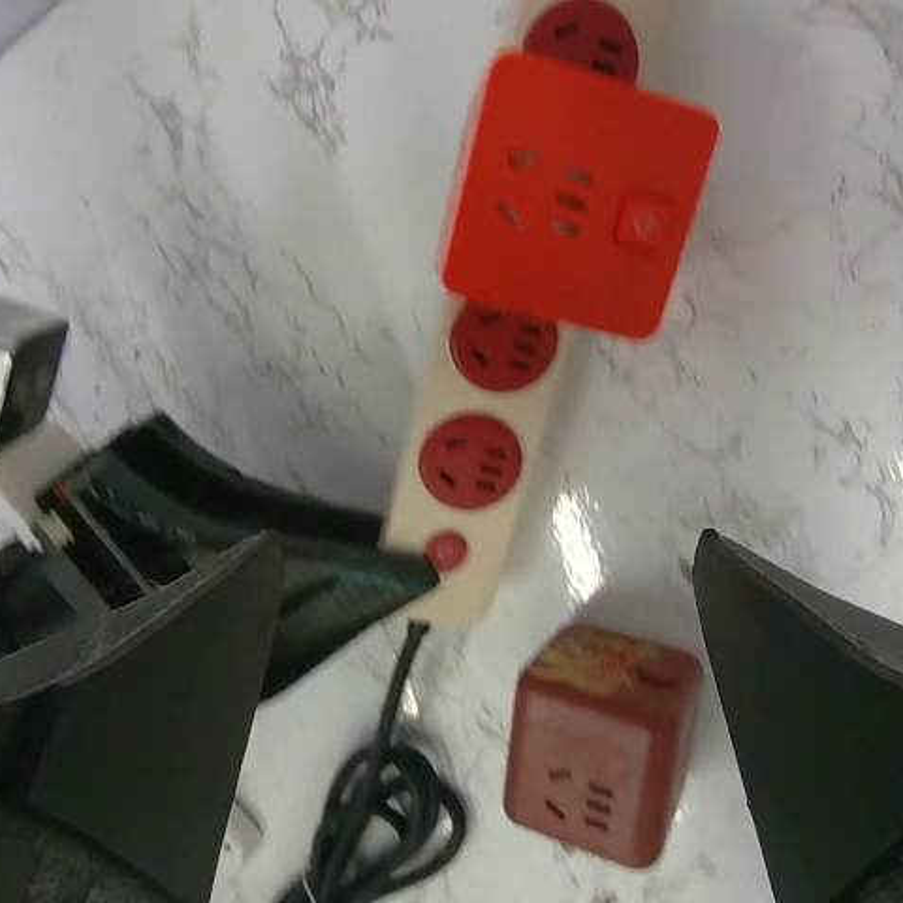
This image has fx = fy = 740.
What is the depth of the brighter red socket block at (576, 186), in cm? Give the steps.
Actual size ≈ 5.8 cm
Opposite edges: (537, 316), (611, 77)
Apparent size = sqrt((611 - 537)^2 + (316 - 77)^2) = 250 px
Depth = focal length * actual size / apparent size = 740 * 5.8 / 250 = 17.2 cm
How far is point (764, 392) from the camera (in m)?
0.254
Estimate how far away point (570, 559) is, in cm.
29.3
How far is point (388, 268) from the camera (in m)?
0.308
